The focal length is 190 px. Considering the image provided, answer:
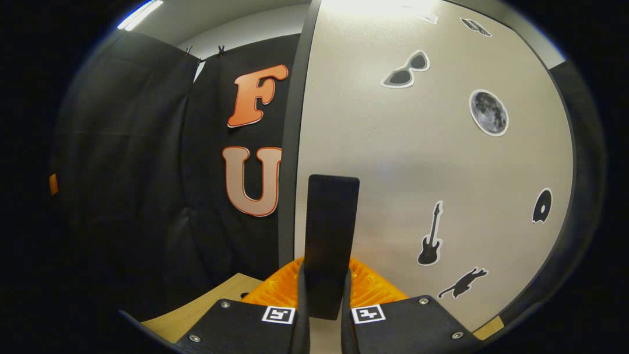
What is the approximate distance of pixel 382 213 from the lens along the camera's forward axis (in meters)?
0.14

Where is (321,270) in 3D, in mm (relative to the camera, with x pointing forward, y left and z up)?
(108, -4, -70)

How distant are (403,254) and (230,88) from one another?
1.01 m

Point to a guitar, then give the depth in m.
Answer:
(430, 239), 0.129 m

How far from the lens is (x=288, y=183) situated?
16.6cm

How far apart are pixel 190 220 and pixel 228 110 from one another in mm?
620

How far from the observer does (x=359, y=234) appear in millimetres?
148

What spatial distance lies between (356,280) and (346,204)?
0.06 m

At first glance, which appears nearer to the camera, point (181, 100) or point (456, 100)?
point (456, 100)

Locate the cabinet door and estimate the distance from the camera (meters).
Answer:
(415, 151), 0.134 meters

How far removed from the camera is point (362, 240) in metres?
0.15

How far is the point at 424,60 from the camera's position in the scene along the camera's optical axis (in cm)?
12.4

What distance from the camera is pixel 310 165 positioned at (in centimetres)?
16.1

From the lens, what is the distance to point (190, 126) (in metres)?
0.80

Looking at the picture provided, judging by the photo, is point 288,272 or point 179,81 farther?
point 179,81

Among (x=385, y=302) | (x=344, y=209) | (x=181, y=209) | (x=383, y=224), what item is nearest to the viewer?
(x=385, y=302)

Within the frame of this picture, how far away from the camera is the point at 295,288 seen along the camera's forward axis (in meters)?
0.09

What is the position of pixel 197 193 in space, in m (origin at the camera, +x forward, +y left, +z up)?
(0.754, 0.547, -0.089)

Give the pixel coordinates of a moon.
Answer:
(489, 112)

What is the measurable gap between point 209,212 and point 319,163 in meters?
0.78
